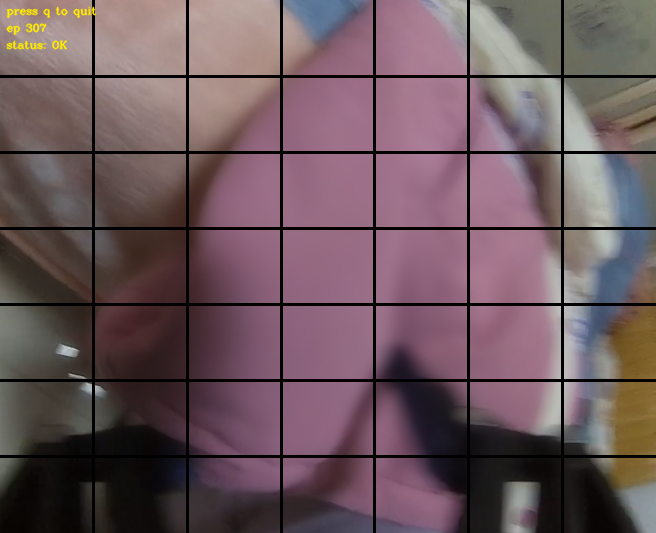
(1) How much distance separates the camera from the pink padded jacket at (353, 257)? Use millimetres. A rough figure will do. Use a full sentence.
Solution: Relative to the camera, the pink padded jacket at (353, 257) sits at a depth of 73 mm.
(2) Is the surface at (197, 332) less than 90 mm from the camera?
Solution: yes
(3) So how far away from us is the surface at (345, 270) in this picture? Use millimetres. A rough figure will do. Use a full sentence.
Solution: Looking through the camera, the surface at (345, 270) is about 72 mm away.
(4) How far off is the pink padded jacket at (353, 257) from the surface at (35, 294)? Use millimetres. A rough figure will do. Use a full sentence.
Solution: The surface at (35, 294) and the pink padded jacket at (353, 257) are 568 mm apart.
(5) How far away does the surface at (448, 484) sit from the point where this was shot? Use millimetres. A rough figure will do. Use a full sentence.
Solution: The picture puts the surface at (448, 484) at a depth of 64 mm.
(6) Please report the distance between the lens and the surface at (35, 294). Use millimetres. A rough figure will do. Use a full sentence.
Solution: The distance from the camera to the surface at (35, 294) is 390 mm.
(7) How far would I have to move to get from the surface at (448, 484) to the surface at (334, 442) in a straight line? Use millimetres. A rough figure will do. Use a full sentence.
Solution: As the crow flies, the surface at (448, 484) to the surface at (334, 442) is 29 mm.
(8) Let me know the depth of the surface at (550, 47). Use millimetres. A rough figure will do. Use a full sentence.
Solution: The surface at (550, 47) lies at roughly 817 mm from the camera.
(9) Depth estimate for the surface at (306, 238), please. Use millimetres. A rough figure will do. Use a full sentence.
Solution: The camera is separated from the surface at (306, 238) by 68 mm.
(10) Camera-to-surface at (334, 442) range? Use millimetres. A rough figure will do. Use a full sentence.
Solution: From where the picture was taken, the surface at (334, 442) is about 71 mm away.
